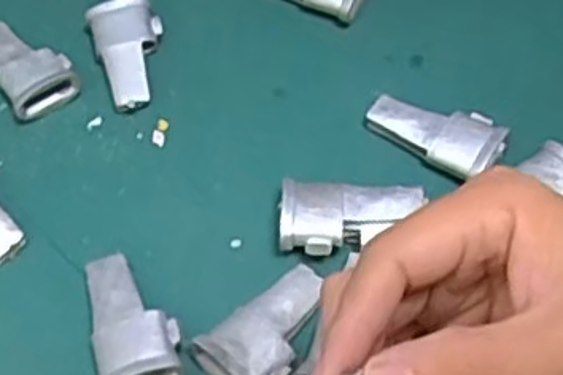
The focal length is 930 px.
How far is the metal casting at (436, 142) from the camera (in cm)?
45.6
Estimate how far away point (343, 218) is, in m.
0.408
